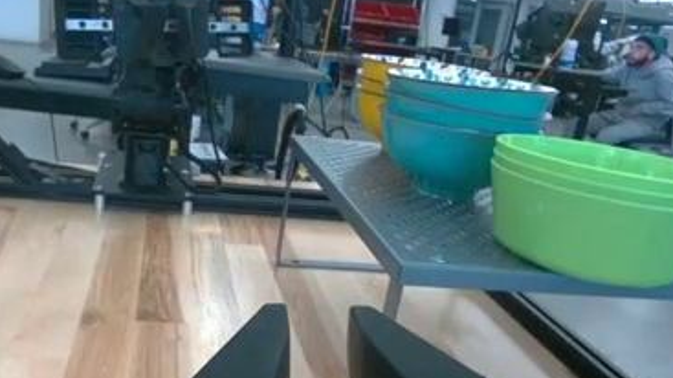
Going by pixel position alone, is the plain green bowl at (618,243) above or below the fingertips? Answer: Above.
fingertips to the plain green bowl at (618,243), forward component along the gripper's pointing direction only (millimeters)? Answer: 177 millimeters.
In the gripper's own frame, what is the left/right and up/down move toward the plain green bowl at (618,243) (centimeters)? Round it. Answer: Right by 17 centimeters, then down by 5 centimeters.
